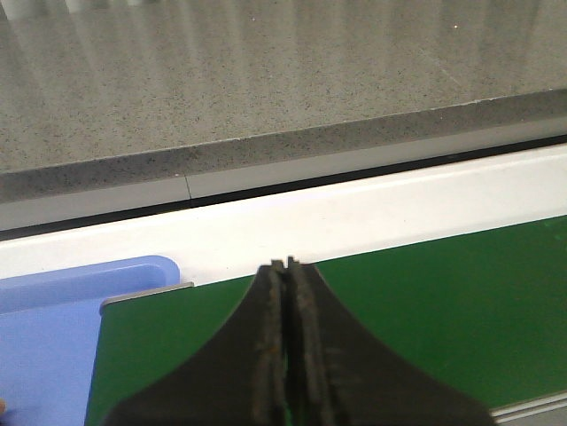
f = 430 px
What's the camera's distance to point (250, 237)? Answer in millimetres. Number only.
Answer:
518
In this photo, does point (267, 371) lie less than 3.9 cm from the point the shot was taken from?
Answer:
No
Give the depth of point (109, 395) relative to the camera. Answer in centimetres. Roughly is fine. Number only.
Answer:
31
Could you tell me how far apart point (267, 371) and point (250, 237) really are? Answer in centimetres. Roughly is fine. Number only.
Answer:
46
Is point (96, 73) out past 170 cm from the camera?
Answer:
No
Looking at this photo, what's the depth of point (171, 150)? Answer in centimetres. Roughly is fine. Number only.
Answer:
51
